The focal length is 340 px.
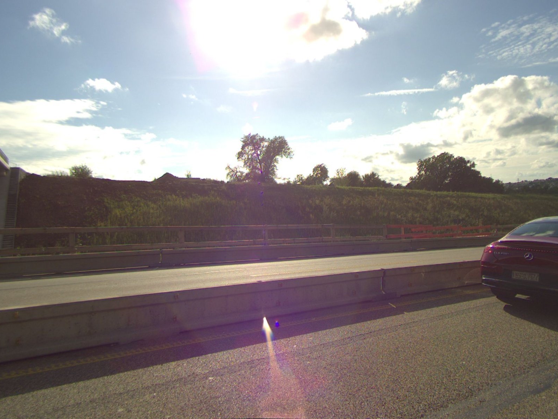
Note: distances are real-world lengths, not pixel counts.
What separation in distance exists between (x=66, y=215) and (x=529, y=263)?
137ft

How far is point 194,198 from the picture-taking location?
47.4m

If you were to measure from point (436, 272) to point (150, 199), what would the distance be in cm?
4247

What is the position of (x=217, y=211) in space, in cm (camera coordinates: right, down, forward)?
(-849, 23, 4694)

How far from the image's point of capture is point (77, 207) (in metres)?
38.5

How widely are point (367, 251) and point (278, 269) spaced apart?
21.6 ft

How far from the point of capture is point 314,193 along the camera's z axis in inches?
2425

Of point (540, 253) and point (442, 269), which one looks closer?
point (540, 253)

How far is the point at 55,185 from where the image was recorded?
1613 inches

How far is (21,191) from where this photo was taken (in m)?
37.7

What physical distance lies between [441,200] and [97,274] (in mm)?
83114

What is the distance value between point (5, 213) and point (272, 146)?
5013cm

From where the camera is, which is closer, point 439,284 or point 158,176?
point 439,284

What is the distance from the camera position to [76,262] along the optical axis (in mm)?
9589

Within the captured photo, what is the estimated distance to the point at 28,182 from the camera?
3951 centimetres

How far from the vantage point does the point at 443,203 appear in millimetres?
79579

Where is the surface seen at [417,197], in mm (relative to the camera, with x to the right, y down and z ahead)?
(30378, -2498, 76947)

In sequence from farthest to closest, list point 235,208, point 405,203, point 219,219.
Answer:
1. point 405,203
2. point 235,208
3. point 219,219

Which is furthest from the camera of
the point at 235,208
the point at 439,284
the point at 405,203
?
the point at 405,203

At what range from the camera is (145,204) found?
43.4 meters

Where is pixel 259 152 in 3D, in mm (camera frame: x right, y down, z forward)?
(-4467, -12734, 79354)

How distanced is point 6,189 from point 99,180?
10.2 metres

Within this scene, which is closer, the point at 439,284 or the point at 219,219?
the point at 439,284
